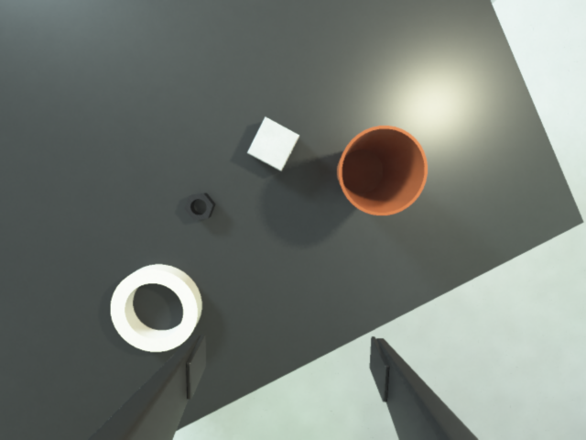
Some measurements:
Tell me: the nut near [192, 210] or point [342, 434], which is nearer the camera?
That's the nut near [192, 210].
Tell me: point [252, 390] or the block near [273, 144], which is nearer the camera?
That's the block near [273, 144].
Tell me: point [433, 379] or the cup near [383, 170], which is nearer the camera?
That's the cup near [383, 170].
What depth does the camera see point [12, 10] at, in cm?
Point [12, 10] sits about 41.6 cm away.
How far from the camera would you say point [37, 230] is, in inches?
It's about 17.8 in away.
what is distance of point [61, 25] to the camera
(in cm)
Maybe 41.9 cm.
